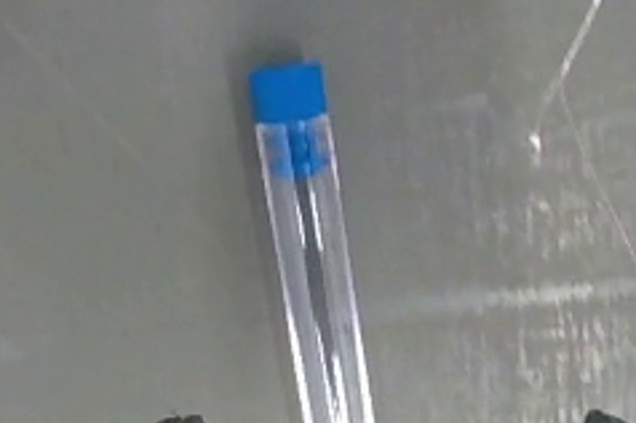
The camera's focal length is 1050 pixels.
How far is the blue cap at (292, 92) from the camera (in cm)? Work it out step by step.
True span: about 1.3 cm
Endpoints: (251, 98), (325, 89)
Apparent span = sqrt((325 - 251)^2 + (98 - 89)^2) = 75 px
Distance from the camera = focal length * true span / apparent span = 1050 * 1.3 / 75 = 18.2 cm
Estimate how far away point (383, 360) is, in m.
0.201
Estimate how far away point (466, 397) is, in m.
0.207
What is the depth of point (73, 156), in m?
0.180
